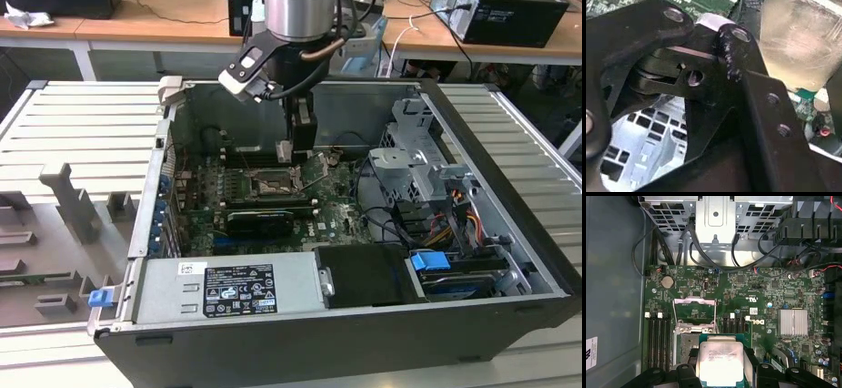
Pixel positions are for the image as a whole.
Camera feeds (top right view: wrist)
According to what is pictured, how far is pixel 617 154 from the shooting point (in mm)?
297

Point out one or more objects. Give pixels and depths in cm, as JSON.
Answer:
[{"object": "cpu", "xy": [809, 31], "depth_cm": 13.8}]

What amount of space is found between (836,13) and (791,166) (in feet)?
0.269

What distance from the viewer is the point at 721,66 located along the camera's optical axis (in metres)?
0.103

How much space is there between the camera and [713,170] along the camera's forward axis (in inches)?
2.83

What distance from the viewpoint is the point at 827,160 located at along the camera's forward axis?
0.085 m

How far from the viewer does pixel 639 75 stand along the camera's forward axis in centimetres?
10.2

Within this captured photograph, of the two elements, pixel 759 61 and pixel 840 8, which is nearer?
pixel 759 61

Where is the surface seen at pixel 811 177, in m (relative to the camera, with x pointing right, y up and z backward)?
(0.018, -0.015, -0.070)

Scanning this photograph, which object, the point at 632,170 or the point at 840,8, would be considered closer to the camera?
the point at 840,8

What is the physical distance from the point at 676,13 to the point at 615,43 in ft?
0.085

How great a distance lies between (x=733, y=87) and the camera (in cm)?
9.3

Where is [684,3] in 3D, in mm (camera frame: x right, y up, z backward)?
(-20, 66, -265)

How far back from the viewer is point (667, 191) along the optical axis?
0.065 m

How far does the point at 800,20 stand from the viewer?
0.136 meters

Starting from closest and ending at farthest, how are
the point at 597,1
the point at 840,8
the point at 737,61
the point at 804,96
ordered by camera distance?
the point at 737,61 → the point at 840,8 → the point at 804,96 → the point at 597,1

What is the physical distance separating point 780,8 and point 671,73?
0.053 meters

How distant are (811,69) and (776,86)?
64mm
